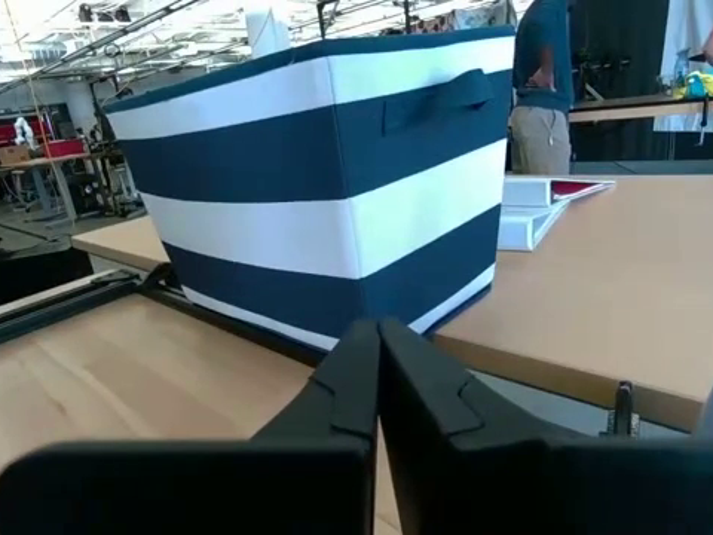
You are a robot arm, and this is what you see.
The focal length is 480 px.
I'd like the distance from the camera to the spot at pixel (256, 321).
[1] 0.062 meters
[2] 0.516 meters
[3] 0.126 meters
[4] 0.255 meters
-> 2
Does the camera see the spot at pixel (391, 375) from a shorter distance than the spot at pixel (629, 355)?
[1] No
[2] Yes
-> 2
How far off is the spot at pixel (626, 247) from the spot at pixel (199, 424)?
[1] 1.129 meters
[2] 0.781 meters
[3] 0.540 meters
[4] 0.373 meters
-> 3
